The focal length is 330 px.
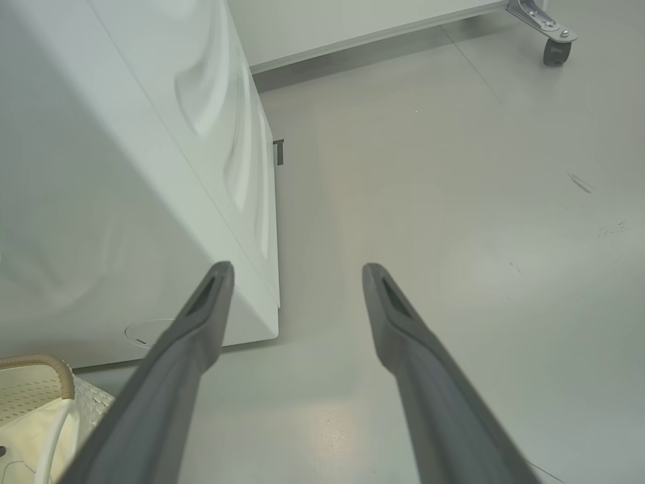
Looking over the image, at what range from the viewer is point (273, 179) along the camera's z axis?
0.544m

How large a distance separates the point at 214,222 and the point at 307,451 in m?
0.255

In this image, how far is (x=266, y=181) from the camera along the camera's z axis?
0.495 m

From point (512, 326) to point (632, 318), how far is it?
120mm

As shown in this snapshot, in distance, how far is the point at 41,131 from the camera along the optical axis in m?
0.139

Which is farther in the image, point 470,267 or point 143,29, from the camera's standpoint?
point 470,267

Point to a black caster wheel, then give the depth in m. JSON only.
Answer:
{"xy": [555, 53], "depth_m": 0.638}

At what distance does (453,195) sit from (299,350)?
314 millimetres

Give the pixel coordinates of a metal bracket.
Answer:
(529,15)

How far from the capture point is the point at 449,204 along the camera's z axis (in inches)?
19.80

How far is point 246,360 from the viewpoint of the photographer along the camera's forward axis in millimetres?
403

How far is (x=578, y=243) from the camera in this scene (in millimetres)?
439

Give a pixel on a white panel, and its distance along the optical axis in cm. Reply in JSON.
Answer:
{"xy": [352, 23], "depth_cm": 64.8}

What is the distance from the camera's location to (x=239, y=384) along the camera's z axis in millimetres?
388

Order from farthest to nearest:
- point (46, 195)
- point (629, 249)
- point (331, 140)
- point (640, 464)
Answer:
point (331, 140), point (629, 249), point (640, 464), point (46, 195)

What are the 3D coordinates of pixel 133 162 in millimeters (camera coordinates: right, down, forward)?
(-100, -42, 164)

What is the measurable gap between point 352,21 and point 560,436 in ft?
2.312

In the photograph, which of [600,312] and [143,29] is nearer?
[143,29]

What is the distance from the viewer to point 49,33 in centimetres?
11.7

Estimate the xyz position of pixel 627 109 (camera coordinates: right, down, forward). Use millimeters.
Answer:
(478, -208, 557)
